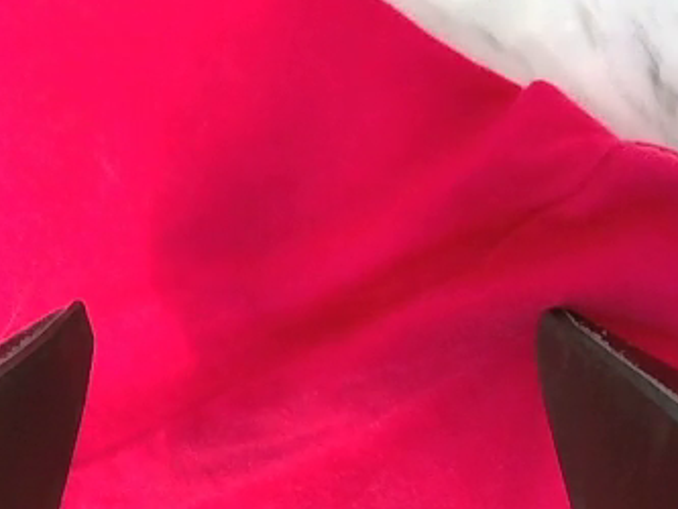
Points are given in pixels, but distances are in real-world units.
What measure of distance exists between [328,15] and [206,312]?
0.216 ft

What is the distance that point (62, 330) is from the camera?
134 mm

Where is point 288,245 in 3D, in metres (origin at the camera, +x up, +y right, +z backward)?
(0.002, -0.010, -0.162)

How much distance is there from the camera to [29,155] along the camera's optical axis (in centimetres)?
17.3

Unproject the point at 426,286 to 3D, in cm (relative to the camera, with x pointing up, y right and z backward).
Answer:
(-0.6, 1.7, -15.6)

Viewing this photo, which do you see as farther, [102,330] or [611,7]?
[102,330]

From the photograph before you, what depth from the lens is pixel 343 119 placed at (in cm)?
15.5

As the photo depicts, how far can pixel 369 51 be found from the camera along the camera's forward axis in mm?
152

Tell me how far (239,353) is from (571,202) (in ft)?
0.240

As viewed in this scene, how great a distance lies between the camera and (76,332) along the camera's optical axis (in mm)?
142

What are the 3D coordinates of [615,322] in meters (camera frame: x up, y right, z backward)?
(-0.012, 0.051, -0.149)

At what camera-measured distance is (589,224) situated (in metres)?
0.145

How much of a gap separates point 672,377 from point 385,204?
65 millimetres

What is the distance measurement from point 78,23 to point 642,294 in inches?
4.92

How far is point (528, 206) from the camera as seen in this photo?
5.85 inches

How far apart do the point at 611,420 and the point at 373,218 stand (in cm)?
6.0

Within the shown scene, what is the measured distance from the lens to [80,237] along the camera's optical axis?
0.174 meters

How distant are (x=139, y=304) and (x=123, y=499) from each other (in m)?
0.044

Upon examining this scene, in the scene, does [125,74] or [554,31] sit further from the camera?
[125,74]

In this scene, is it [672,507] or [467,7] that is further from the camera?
[467,7]

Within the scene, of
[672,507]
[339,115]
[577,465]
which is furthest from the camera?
[339,115]

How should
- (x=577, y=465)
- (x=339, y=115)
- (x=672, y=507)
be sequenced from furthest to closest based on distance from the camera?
1. (x=339, y=115)
2. (x=577, y=465)
3. (x=672, y=507)

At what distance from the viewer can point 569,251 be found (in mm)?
147
